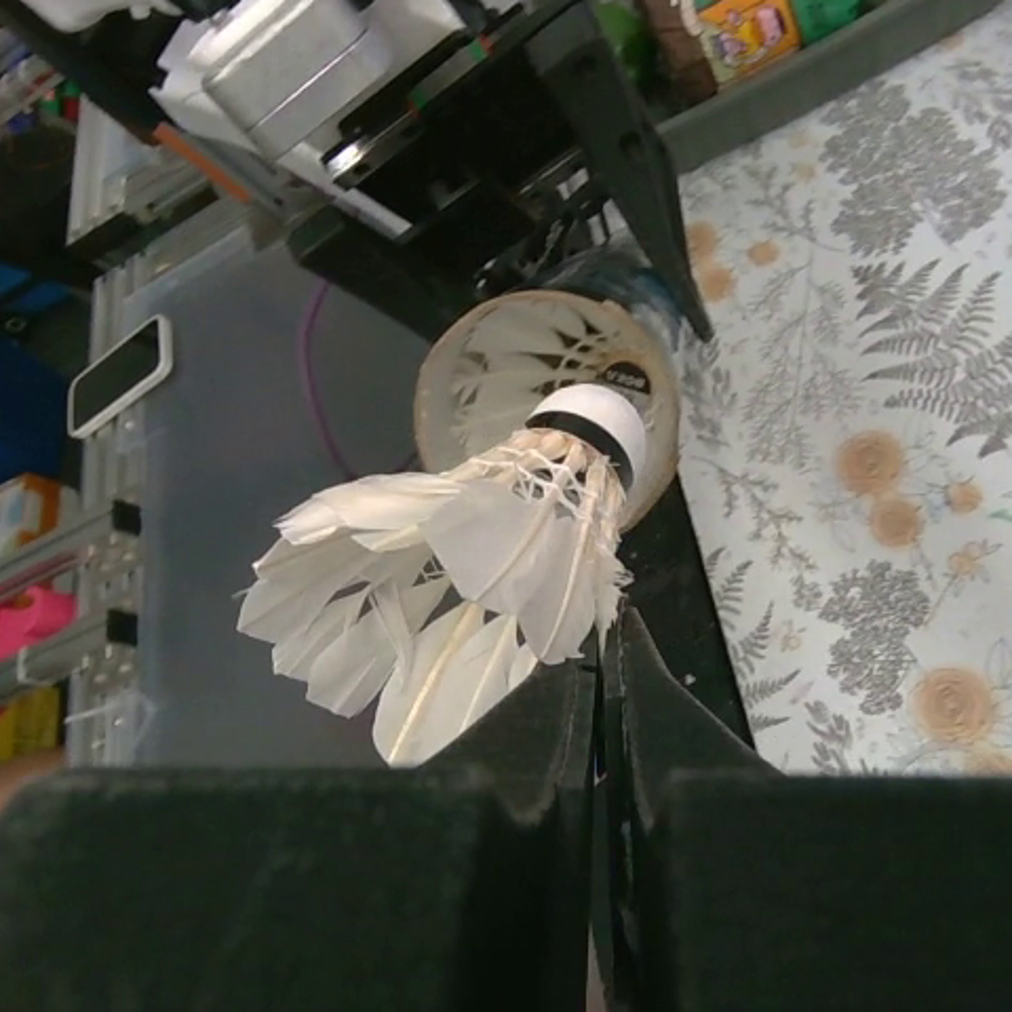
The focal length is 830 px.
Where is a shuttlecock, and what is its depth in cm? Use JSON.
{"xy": [515, 528], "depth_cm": 13.4}
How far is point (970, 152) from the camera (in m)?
0.530
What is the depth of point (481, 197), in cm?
30.3
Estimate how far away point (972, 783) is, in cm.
3.4
